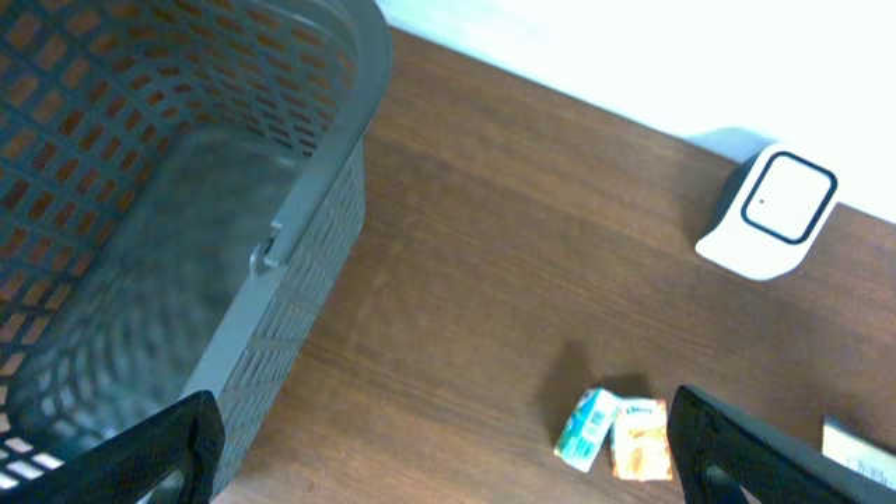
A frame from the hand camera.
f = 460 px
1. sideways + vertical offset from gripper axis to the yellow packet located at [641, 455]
19.1 centimetres to the right, 30.8 centimetres down
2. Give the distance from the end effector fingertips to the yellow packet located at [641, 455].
43.8 centimetres
